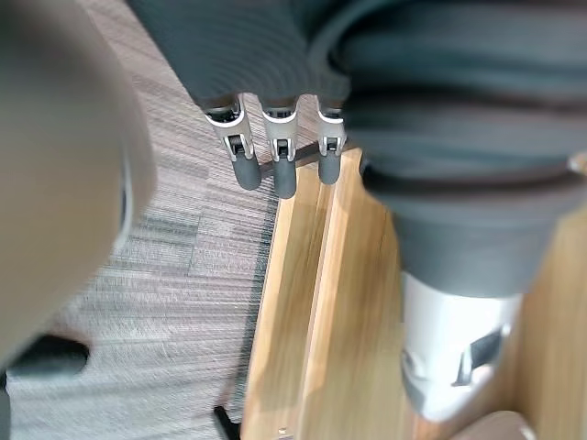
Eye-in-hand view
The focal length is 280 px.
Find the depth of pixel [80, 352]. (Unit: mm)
456
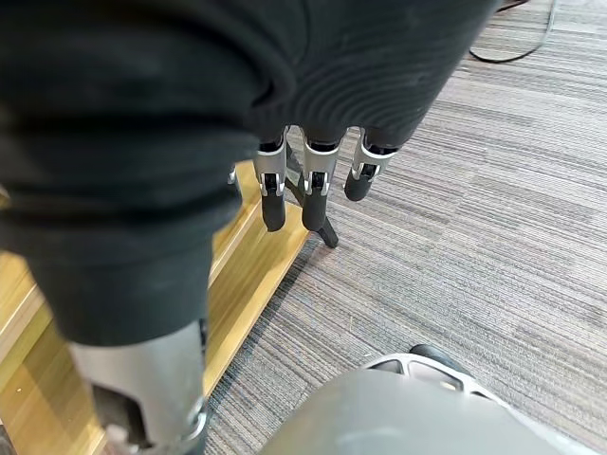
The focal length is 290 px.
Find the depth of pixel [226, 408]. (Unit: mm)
593
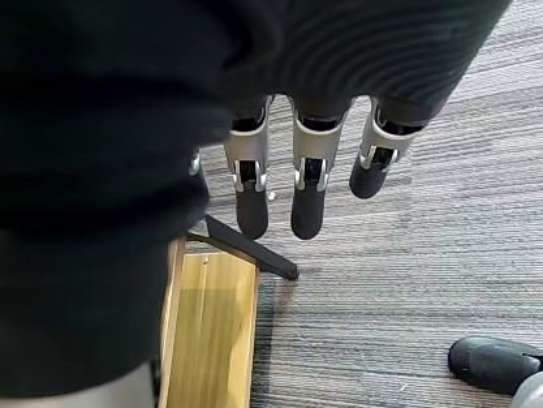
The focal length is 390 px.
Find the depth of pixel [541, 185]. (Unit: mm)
529
